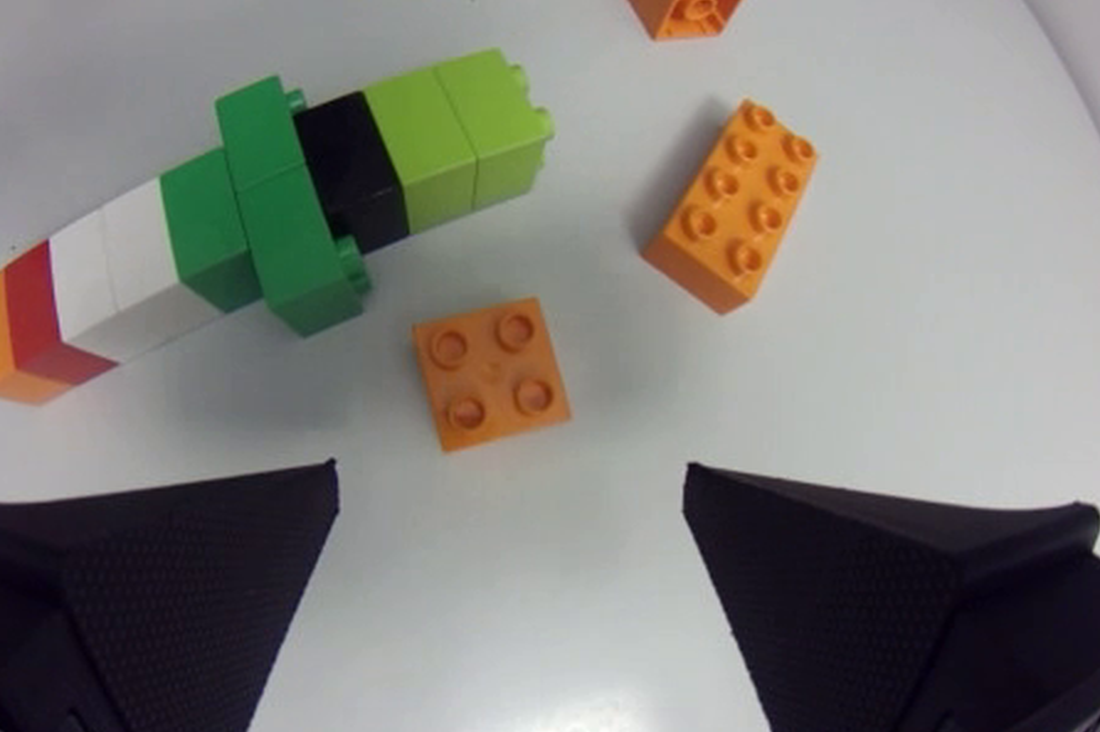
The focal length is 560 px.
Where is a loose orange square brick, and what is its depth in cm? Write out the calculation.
Position in the image: (494, 375)
Endpoints: (424, 391), (555, 356)
Span in the image = √((555 - 424)² + (391 - 356)²) = 136 px
Actual span ≈ 3.2 cm
Depth = focal length × actual span / span in the image = 560 × 3.2 / 136 = 13.2 cm
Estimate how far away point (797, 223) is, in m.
0.173
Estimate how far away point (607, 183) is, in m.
0.166
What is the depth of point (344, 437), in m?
0.141
